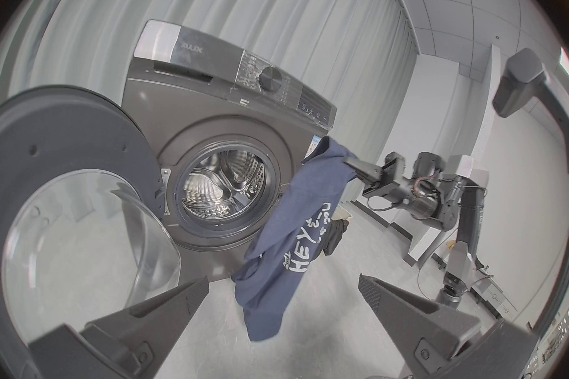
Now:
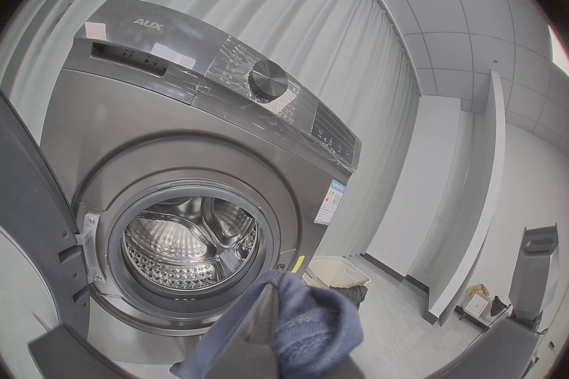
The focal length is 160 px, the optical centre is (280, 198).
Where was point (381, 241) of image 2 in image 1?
hidden
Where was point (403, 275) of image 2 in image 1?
[389, 222]
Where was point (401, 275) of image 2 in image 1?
[387, 221]
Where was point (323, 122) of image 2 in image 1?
[306, 98]
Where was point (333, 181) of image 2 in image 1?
[314, 137]
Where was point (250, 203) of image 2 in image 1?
[261, 152]
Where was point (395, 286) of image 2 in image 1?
[381, 230]
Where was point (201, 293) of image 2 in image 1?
[226, 220]
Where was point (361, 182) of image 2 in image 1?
[351, 134]
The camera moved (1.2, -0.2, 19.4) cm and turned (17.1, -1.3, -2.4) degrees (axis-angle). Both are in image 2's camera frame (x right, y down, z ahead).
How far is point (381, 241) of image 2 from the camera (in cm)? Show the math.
Same point in image 1: hidden, so can't triangulate
Estimated depth ≈ 205.4 cm
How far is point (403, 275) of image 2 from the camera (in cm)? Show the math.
Same point in image 1: (389, 222)
Lens distortion: too large to triangulate
Estimated depth ≈ 171.5 cm
